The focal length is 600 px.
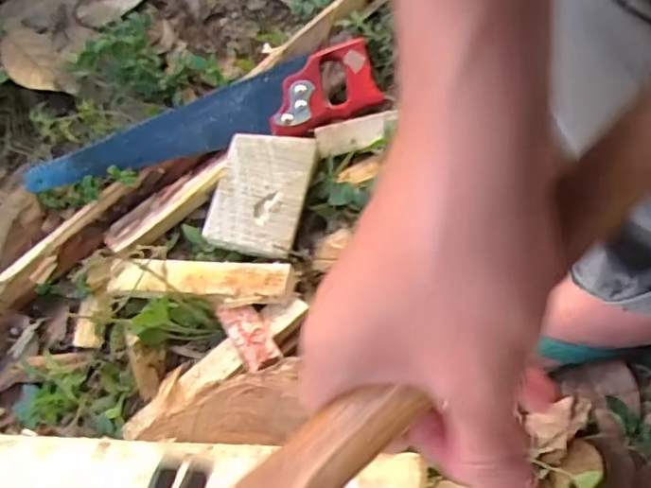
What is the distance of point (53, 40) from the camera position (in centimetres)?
80.3

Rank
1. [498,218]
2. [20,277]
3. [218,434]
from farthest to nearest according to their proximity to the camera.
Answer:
[20,277], [218,434], [498,218]

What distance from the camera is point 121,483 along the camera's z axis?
39.9cm

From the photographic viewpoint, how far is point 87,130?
70.8 cm

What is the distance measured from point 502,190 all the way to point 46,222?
0.671m

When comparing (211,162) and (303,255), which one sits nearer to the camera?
(303,255)

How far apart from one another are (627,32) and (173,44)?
64.8cm

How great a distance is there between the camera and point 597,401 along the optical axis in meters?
0.525

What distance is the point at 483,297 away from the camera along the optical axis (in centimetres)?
15.6

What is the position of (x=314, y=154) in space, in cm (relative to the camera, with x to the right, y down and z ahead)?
(-1.2, -9.6, 64.2)

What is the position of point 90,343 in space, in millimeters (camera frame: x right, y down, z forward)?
(-251, 106, 639)

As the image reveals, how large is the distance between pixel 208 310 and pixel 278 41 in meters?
0.377

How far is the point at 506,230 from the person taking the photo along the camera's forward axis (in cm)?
15.6

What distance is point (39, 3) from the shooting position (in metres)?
0.834

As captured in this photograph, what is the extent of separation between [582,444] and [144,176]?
20.23 inches

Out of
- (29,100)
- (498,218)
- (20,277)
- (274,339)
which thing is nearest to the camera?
(498,218)

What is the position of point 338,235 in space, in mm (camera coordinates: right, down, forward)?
(14, -10, 635)

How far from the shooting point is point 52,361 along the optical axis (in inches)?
24.42

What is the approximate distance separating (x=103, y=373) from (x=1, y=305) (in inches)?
5.63

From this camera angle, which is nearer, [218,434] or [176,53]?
[218,434]

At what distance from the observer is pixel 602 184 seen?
18.5 centimetres

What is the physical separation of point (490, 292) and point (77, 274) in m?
0.589

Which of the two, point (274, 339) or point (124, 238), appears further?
point (124, 238)
